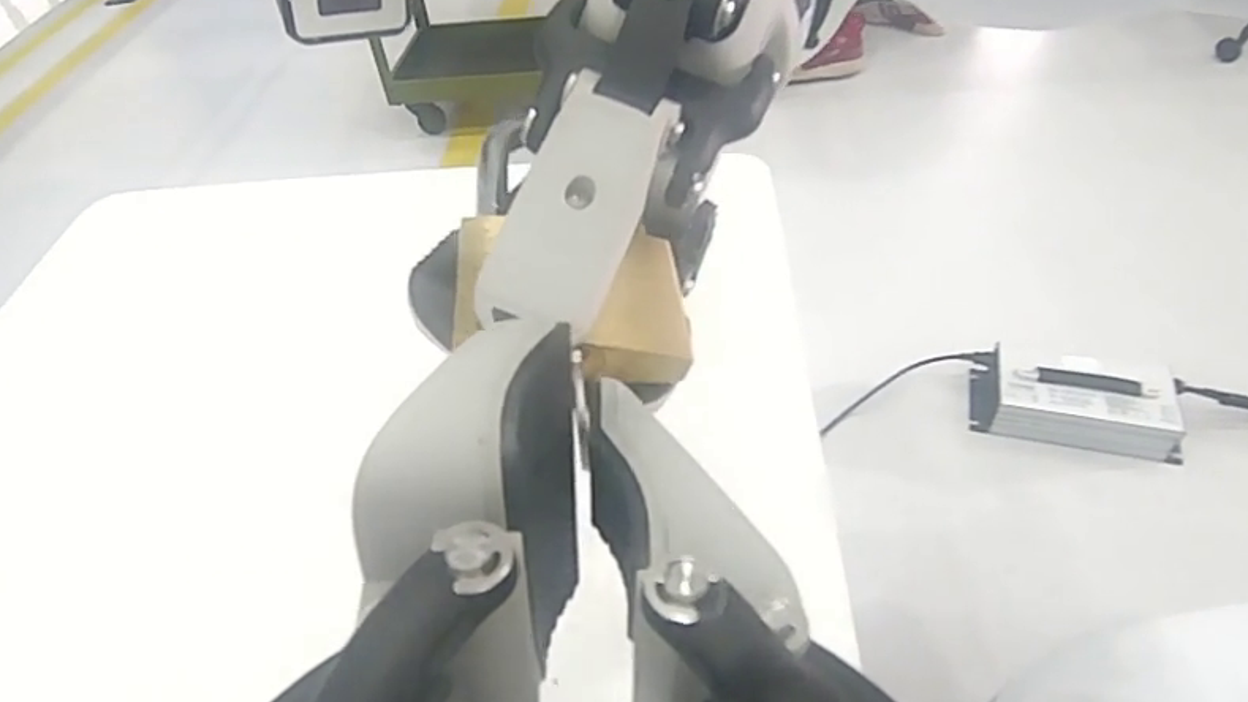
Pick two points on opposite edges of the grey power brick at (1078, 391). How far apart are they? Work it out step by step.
True size ≈ 13.4 cm
Edge pixels: (1072, 446), (1082, 358)
Size in pixels = sqrt((1082 - 1072)^2 + (446 - 358)^2) = 89 px
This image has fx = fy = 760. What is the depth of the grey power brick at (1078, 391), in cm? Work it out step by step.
Distance from the camera = focal length * true size / size in pixels = 760 * 13.4 / 89 = 114.4 cm
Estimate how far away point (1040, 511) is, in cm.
104.8
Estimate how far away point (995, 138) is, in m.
1.739
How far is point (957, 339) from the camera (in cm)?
131.6
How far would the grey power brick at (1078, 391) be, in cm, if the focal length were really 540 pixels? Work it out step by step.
Distance from the camera = focal length * true size / size in pixels = 540 * 13.4 / 89 = 81.3 cm
